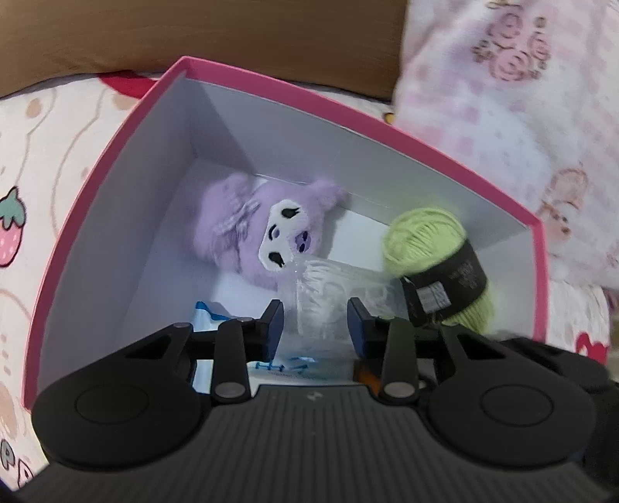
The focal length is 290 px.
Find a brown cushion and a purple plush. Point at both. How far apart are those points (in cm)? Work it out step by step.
Brown cushion: pixel (344, 44), depth: about 21.4 cm
Purple plush: pixel (248, 231), depth: about 18.7 cm
Gap in the image plane: about 18.2 cm
Depth gap = 21.4 - 18.7 = 2.7 cm
Straight-line distance = sqrt(gap in the image plane^2 + depth gap^2) = sqrt(18.2^2 + 2.7^2) = 18.4 cm
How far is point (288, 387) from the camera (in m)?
0.06
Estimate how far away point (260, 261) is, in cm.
18.5
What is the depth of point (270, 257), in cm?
18.5
